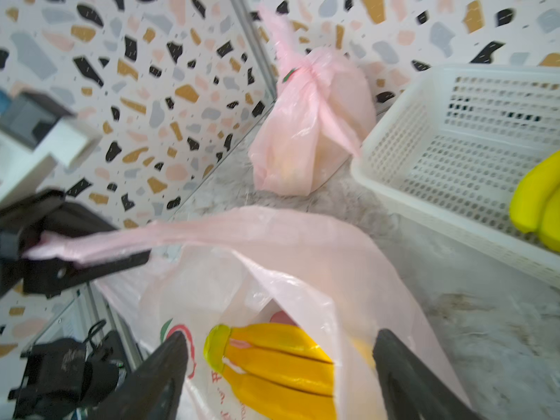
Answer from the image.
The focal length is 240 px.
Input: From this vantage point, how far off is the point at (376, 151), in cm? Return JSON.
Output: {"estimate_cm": 37.3}
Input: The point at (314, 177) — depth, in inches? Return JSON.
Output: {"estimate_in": 17.6}
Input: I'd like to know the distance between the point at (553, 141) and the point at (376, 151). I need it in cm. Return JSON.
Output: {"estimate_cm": 24.3}
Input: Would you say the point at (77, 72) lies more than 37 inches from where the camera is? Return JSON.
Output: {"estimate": false}
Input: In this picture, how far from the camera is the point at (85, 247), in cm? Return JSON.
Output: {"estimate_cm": 17.8}
